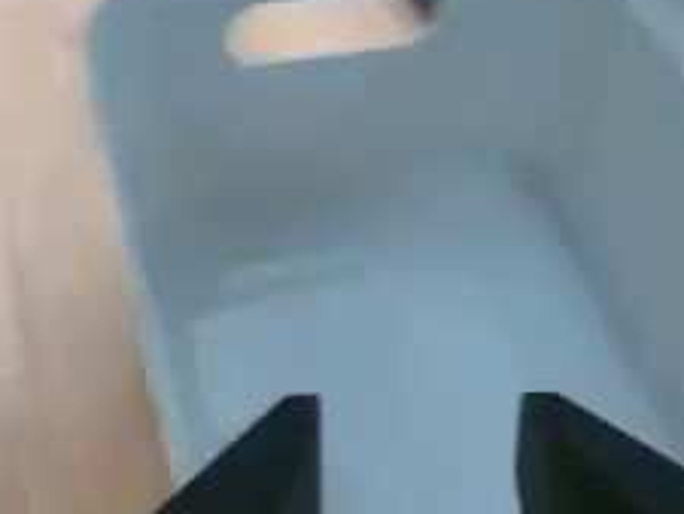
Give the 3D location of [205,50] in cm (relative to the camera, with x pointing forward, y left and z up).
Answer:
(24.1, 3.4, 5.0)

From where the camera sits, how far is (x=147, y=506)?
23.6cm

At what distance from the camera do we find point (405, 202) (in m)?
0.295

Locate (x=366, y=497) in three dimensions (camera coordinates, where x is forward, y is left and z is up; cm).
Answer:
(24.0, -0.6, -5.9)

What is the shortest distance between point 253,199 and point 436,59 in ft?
0.209

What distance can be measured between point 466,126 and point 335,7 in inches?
3.80

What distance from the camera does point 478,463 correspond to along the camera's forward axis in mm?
249

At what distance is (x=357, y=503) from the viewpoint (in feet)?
0.784

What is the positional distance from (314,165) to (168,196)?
0.144 ft

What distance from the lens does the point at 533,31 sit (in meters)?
0.265

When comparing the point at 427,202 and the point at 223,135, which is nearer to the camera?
the point at 223,135

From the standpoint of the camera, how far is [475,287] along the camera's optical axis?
0.281m

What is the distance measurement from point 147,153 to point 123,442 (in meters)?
0.073

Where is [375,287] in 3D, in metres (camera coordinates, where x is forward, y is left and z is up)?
(0.278, -0.009, -0.009)

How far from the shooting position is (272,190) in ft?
0.918

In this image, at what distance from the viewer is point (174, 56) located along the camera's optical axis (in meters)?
0.238

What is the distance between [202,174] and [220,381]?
0.056 metres

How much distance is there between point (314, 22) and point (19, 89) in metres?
0.106

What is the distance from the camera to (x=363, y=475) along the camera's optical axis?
0.244 meters
